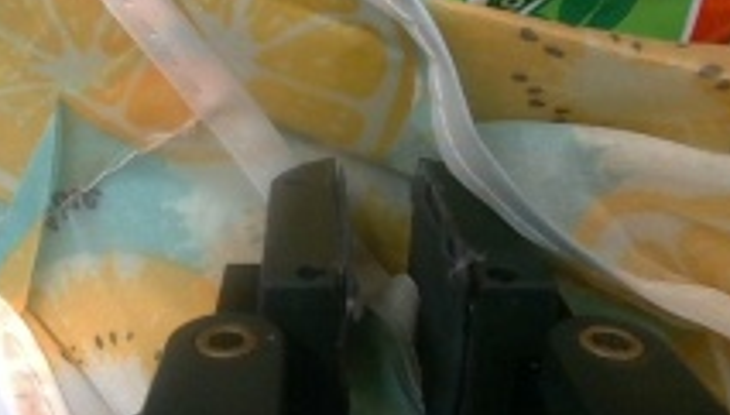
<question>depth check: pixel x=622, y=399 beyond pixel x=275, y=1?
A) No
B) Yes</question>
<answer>A</answer>
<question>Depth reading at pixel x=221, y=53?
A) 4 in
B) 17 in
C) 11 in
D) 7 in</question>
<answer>A</answer>
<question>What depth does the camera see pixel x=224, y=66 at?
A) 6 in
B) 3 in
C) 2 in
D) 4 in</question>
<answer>D</answer>
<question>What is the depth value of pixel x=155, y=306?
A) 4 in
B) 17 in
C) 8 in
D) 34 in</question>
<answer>A</answer>
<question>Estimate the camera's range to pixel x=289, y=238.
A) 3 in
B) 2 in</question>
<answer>A</answer>
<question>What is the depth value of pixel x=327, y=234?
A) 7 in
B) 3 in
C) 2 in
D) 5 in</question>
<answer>B</answer>
